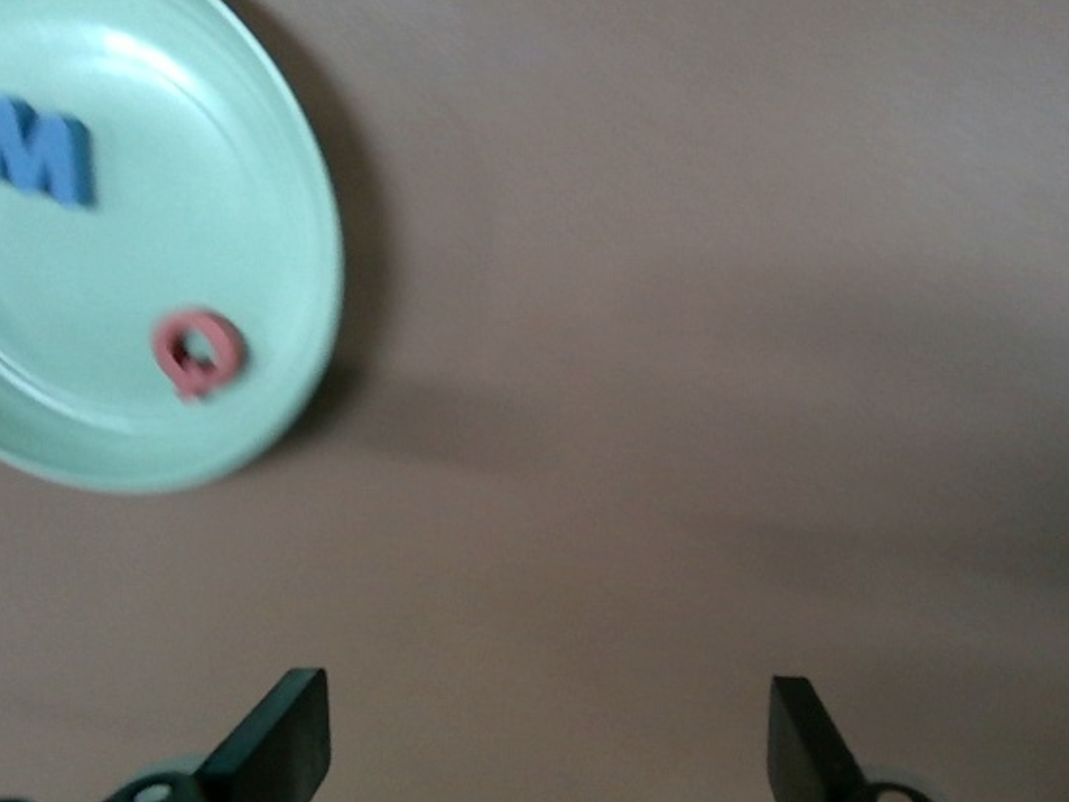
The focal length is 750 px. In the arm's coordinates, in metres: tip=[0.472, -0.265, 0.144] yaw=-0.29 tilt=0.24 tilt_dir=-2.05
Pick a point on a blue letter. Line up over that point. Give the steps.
Blue letter: at (35, 151)
Going straight down, the gripper lands at: (589, 460)
Offset right in the picture ≈ -0.195 m
Offset up in the picture ≈ 0.123 m
Picture right, in the arm's axes = (cos(yaw), sin(yaw)) = (cos(-0.29), sin(-0.29)) = (0.958, -0.286)
Picture up, in the arm's axes = (-sin(yaw), cos(yaw)) = (0.286, 0.958)
Move = offset right · picture right + offset up · picture up = -0.195 · (0.958, -0.286) + 0.123 · (0.286, 0.958) = (-0.152, 0.174) m
New position = tip + move = (0.472, -0.265) + (-0.152, 0.174) = (0.320, -0.091) m
Distance to move = √((-0.152)² + 0.174²) = 0.231 m
Lined up to begin with (within 0.02 m)? 0.231 ≥ 0.02, so no
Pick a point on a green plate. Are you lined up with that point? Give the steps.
Green plate: at (211, 213)
Going straight down, the gripper lands at: (589, 460)
Offset right in the picture ≈ -0.138 m
Offset up in the picture ≈ 0.101 m
Picture right, in the arm's axes = (cos(yaw), sin(yaw)) = (cos(-0.29), sin(-0.29)) = (0.958, -0.286)
Picture up, in the arm's axes = (-sin(yaw), cos(yaw)) = (0.286, 0.958)
Move = offset right · picture right + offset up · picture up = -0.138 · (0.958, -0.286) + 0.101 · (0.286, 0.958) = (-0.103, 0.136) m
New position = tip + move = (0.472, -0.265) + (-0.103, 0.136) = (0.369, -0.129) m
Distance to move = √((-0.103)² + 0.136²) = 0.171 m
Lined up (within 0.02 m)? 0.171 ≥ 0.02, so no
